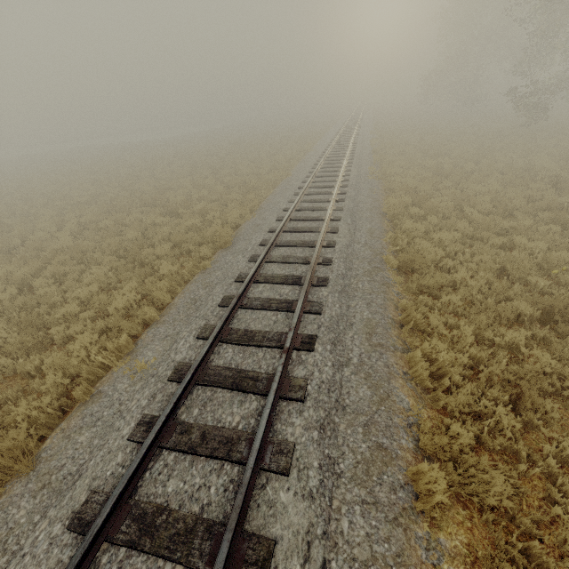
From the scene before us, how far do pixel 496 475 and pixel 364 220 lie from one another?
28.2ft

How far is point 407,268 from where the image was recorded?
816 centimetres

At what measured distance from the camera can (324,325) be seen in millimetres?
5977

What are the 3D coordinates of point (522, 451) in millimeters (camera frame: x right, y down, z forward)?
(3422, 2399, 4094)

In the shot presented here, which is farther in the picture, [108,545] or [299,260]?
[299,260]

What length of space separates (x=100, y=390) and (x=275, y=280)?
4.41m

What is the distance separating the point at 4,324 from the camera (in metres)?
7.93

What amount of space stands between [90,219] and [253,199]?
827cm

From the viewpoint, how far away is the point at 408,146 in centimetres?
2277

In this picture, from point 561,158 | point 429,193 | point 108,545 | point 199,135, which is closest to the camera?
point 108,545

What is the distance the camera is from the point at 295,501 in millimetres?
3451

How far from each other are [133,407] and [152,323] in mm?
2658

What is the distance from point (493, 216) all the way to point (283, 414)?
1076 cm

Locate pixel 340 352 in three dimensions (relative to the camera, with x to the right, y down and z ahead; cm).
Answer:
(109, 131, 548)

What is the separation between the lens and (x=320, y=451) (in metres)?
3.96

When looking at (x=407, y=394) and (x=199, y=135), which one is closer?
(x=407, y=394)

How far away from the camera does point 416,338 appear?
616cm

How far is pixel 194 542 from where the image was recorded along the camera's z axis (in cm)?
318

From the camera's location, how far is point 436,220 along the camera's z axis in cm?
1012

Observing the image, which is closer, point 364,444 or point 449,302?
point 364,444

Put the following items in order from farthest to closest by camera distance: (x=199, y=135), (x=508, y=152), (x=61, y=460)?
(x=199, y=135) → (x=508, y=152) → (x=61, y=460)

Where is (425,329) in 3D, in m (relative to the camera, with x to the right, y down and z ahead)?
(3.13, 1.00, 6.31)
